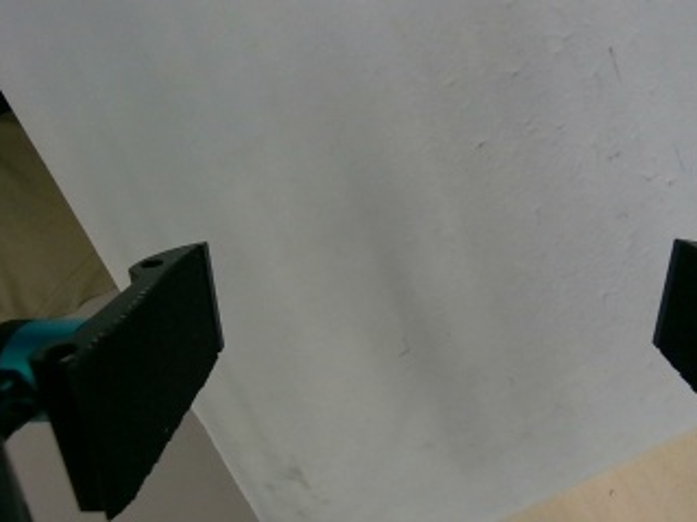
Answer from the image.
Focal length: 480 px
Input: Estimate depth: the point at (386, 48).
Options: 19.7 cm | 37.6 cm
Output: 19.7 cm
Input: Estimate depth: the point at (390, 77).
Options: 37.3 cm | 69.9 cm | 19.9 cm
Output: 19.9 cm
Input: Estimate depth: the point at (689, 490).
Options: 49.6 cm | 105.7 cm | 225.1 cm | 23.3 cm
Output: 23.3 cm
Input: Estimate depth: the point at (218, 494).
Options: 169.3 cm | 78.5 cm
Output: 78.5 cm
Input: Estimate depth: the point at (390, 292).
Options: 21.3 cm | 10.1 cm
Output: 21.3 cm
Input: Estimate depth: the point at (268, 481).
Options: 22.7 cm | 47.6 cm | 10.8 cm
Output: 22.7 cm
